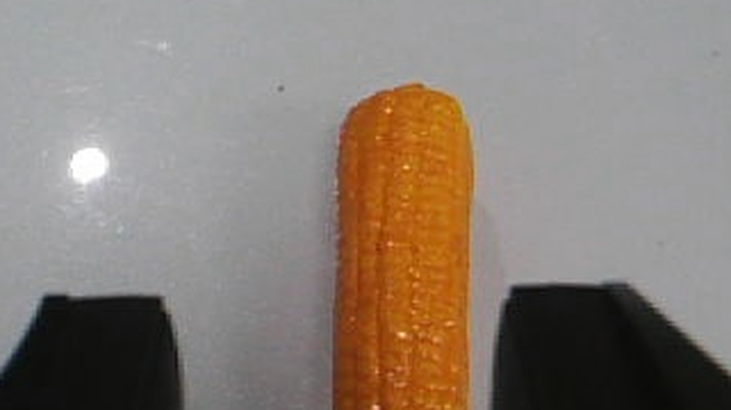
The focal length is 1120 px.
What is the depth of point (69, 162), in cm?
39.3
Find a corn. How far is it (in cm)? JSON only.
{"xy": [404, 176], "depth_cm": 34.0}
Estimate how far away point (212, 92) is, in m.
0.410
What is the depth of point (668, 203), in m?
0.381
